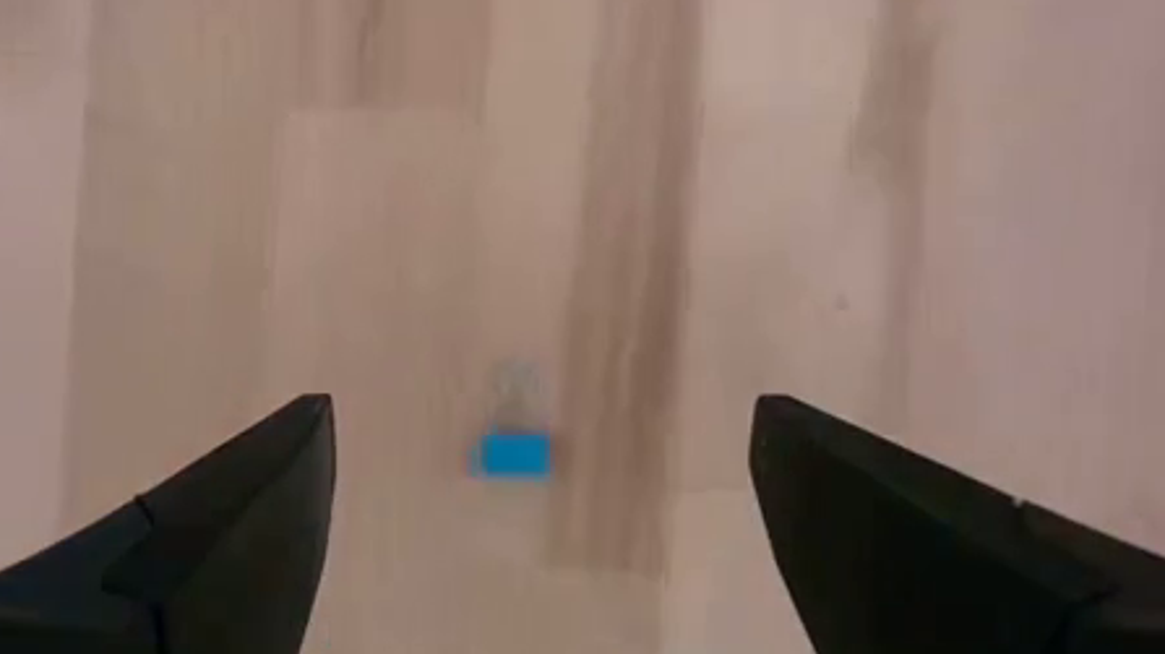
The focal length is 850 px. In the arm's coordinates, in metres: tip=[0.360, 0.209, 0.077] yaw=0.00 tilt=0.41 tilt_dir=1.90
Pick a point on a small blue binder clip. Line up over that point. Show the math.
Small blue binder clip: at (512, 452)
Going straight down, the gripper lands at: (556, 372)
Error right in the picture ≈ -0.010 m
Error up in the picture ≈ -0.018 m
Picture right, in the arm's axes = (cos(yaw), sin(yaw)) = (cos(0.00), sin(0.00)) = (1.000, 0.000)
Picture up, in the arm's axes = (-sin(yaw), cos(yaw)) = (0.000, 1.000)
Move = error right · picture right + error up · picture up = -0.010 · (1.000, 0.000) + (-0.018) · (0.000, 1.000) = (-0.010, -0.018) m
Target = tip + move = (0.360, 0.209) + (-0.010, -0.018) = (0.350, 0.191) m
Distance to move = √((-0.010)² + (-0.018)²) = 0.021 m
Lined up before the move (within 0.02 m)? 0.021 ≥ 0.02, so no
